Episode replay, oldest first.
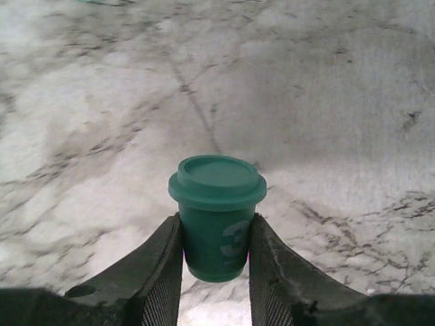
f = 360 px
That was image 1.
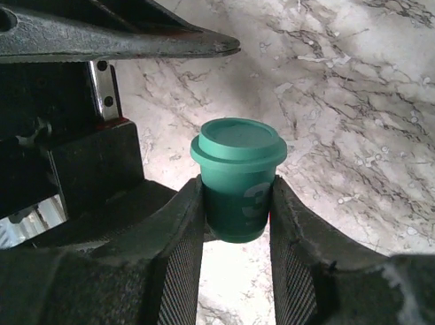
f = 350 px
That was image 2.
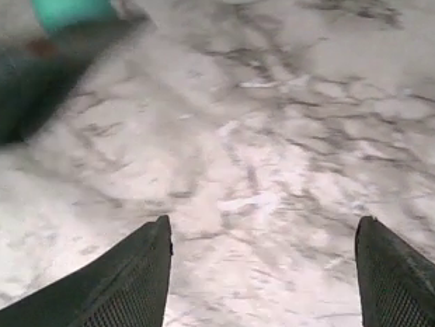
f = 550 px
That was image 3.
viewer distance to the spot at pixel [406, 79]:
0.34 m
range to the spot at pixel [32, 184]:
0.42 m
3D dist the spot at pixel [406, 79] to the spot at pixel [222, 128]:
0.13 m
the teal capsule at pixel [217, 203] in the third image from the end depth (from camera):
0.12 m
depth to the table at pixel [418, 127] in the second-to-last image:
0.26 m
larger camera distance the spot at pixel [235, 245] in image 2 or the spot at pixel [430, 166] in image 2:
the spot at pixel [235, 245] in image 2
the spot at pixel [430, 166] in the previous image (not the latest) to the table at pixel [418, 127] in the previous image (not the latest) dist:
0.03 m
